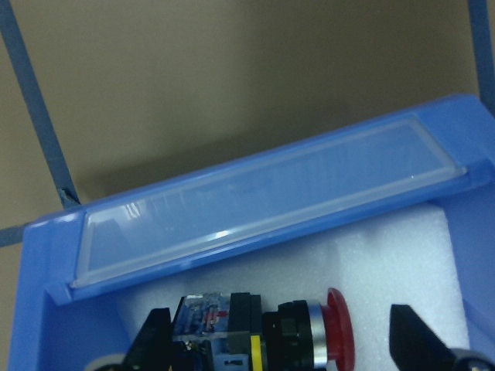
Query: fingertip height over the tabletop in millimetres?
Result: 50 mm
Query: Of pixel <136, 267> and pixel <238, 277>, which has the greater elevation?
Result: Pixel <136, 267>
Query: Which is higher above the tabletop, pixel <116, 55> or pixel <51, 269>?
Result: Pixel <51, 269>
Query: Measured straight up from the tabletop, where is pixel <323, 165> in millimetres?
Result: 54 mm
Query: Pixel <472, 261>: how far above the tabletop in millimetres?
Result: 43 mm
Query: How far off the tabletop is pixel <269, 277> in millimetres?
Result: 26 mm
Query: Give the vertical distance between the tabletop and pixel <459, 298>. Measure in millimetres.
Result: 29 mm
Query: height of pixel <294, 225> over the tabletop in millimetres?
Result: 67 mm
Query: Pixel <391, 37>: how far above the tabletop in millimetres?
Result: 0 mm
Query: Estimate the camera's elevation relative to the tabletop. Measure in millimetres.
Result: 196 mm
